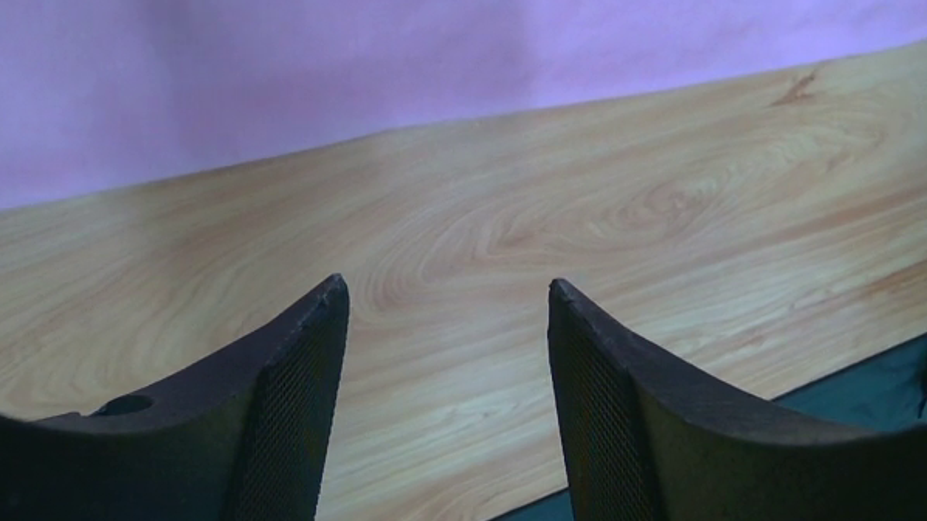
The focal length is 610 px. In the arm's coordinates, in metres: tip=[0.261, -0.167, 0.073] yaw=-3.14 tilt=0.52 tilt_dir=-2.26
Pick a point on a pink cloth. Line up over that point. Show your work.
Pink cloth: at (197, 2)
Going straight down, the gripper lands at: (379, 187)
Gap right in the image ~ -0.048 m
Gap up in the image ~ 0.062 m
Image right, in the arm's axes = (cos(yaw), sin(yaw)) = (cos(-3.14), sin(-3.14)) = (-1.000, -0.002)
Image up, in the arm's axes = (-sin(yaw), cos(yaw)) = (0.002, -1.000)
Move = gap right * image right + gap up * image up = -0.048 * (-1.000, -0.002) + 0.062 * (0.002, -1.000) = (0.048, -0.062) m
Goal = tip + move = (0.261, -0.167) + (0.048, -0.062) = (0.309, -0.229) m
Distance to move = sqrt(0.048**2 + (-0.062)**2) = 0.078 m
Already lined up (within 0.02 m)? 0.078 >= 0.02, so no
